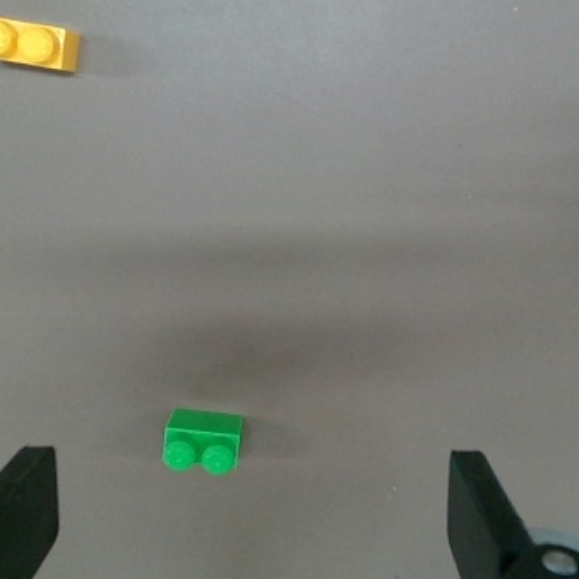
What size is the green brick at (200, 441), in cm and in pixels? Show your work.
True span ≈ 6.2 cm
Edge pixels: (166, 438), (239, 446)
Span in pixels = √((239 − 166)² + (446 − 438)²) = 73 px
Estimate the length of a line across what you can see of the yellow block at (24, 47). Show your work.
True span ≈ 3.2 cm
Edge pixels: (22, 65), (29, 22)
Span in pixels = √((29 − 22)² + (65 − 22)²) = 44 px
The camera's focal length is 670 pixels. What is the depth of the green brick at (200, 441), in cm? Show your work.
Depth = focal length × true span / span in pixels = 670 × 6.2 / 73 = 56.9 cm
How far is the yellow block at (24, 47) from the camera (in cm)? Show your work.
Depth = focal length × true span / span in pixels = 670 × 3.2 / 44 = 48.7 cm
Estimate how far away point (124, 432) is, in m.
0.59
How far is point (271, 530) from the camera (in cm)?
61.0
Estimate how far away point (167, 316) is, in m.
0.57
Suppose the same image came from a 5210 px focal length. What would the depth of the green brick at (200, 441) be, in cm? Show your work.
Depth = focal length × true span / span in pixels = 5210 × 6.2 / 73 = 442.5 cm
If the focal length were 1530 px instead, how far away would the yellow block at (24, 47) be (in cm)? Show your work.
Depth = focal length × true span / span in pixels = 1530 × 3.2 / 44 = 111.3 cm
